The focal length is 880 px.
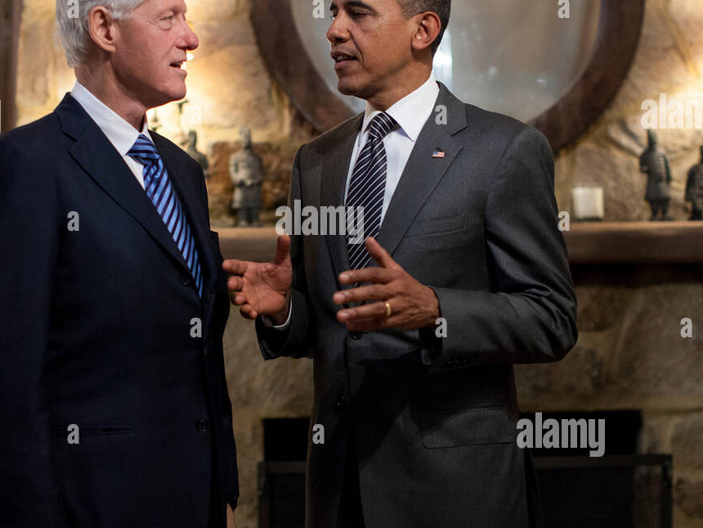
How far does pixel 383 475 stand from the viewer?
63.6 inches

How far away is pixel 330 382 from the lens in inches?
66.0

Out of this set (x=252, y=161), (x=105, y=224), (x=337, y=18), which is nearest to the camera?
(x=105, y=224)

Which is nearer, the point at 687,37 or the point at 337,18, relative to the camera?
the point at 337,18

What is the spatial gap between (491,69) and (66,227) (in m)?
1.68

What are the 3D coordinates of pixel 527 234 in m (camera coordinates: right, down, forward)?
(0.32, -0.05, 1.62)

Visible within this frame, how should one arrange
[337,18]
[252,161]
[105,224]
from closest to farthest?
1. [105,224]
2. [337,18]
3. [252,161]

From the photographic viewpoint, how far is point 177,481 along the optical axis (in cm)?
146

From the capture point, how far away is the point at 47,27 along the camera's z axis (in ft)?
8.46

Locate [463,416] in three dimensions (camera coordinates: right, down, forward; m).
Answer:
(0.21, 0.28, 1.63)

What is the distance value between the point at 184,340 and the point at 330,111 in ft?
4.27

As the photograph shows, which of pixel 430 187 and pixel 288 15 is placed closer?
pixel 430 187

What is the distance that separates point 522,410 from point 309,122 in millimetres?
1093

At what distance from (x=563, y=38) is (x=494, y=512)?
5.30ft

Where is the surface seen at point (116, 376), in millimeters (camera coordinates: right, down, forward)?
(-381, 182, 1408)

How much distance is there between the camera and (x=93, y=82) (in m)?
1.52

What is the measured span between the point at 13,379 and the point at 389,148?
821 mm

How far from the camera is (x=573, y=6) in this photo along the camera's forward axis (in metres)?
2.70

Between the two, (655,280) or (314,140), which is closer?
(314,140)

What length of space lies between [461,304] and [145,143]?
616 mm

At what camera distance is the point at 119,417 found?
141 cm

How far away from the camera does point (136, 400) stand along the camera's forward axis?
1422 mm

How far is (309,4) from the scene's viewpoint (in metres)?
2.63
